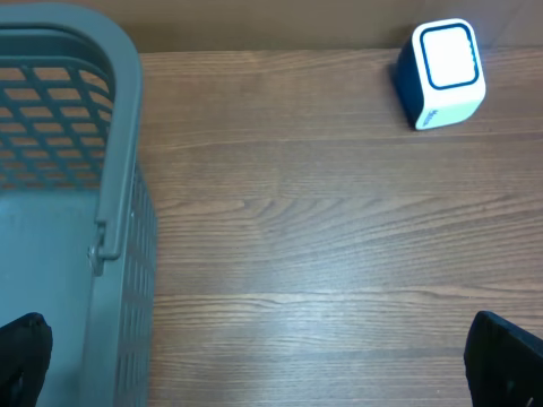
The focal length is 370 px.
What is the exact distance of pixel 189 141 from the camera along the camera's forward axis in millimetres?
519

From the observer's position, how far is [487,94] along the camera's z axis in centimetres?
57.9

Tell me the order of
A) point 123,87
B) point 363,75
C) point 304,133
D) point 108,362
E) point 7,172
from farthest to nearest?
point 363,75 → point 304,133 → point 7,172 → point 123,87 → point 108,362

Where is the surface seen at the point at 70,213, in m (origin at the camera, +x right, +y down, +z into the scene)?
(-0.264, 0.012, 0.465)

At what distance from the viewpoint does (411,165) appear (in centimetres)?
52.9

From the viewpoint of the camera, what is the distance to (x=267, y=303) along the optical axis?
17.77 inches

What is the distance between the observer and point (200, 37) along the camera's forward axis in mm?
567

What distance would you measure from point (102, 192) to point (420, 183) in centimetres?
44.3

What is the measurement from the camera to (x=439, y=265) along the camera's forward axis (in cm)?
48.3

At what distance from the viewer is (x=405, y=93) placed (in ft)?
1.792

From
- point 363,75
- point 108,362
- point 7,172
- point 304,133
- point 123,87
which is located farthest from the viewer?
point 363,75

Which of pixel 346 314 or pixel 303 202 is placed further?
pixel 303 202

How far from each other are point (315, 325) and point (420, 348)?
5.01 inches

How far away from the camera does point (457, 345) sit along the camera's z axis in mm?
451

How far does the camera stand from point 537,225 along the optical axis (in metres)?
0.511

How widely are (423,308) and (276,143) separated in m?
0.287

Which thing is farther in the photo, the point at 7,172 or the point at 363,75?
the point at 363,75

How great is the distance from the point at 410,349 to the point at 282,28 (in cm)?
47.3

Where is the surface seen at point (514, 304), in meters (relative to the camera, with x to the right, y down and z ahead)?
(0.300, 0.126, 0.473)

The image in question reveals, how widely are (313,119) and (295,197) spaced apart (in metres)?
0.127

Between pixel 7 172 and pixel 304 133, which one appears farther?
pixel 304 133

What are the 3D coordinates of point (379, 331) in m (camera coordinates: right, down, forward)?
(0.129, 0.154, 0.450)

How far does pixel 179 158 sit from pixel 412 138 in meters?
0.335
